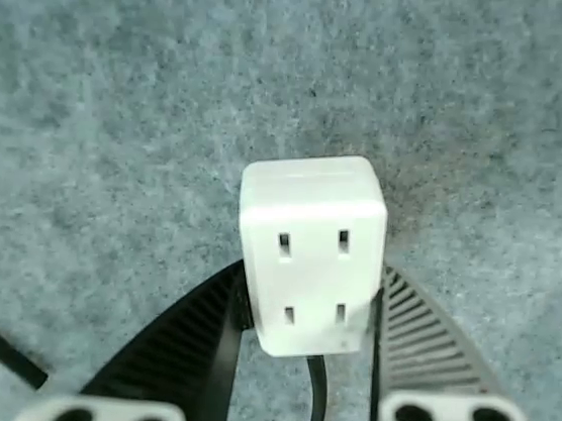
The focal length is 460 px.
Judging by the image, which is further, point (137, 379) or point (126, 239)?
point (126, 239)

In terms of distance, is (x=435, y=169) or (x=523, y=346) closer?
(x=435, y=169)

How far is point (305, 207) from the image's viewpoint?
0.10 m

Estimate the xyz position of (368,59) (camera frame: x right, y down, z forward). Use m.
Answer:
(0.022, -0.038, 0.115)

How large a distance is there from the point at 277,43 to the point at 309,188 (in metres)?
0.04

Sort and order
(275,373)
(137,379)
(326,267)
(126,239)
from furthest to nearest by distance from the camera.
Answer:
(275,373)
(126,239)
(326,267)
(137,379)

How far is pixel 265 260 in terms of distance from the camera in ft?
0.34

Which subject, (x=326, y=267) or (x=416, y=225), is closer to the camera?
(x=326, y=267)

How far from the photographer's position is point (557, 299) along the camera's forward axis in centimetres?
15.9

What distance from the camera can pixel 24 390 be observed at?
0.15m

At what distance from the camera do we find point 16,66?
0.10 meters

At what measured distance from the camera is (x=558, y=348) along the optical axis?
17.4cm

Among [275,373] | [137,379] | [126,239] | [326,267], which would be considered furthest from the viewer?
[275,373]

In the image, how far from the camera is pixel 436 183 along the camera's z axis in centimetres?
13.3

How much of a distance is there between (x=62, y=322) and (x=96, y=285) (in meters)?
0.02

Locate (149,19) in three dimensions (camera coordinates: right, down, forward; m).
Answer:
(-0.030, -0.044, 0.104)

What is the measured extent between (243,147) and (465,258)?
0.263ft

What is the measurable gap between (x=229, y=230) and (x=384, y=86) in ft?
0.19

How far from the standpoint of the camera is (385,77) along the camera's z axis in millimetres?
118

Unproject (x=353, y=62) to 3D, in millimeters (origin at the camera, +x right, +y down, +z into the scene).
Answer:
(18, -38, 115)

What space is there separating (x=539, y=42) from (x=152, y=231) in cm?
11.6

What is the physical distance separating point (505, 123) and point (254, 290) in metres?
0.08

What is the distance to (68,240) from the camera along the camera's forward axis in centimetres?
12.6
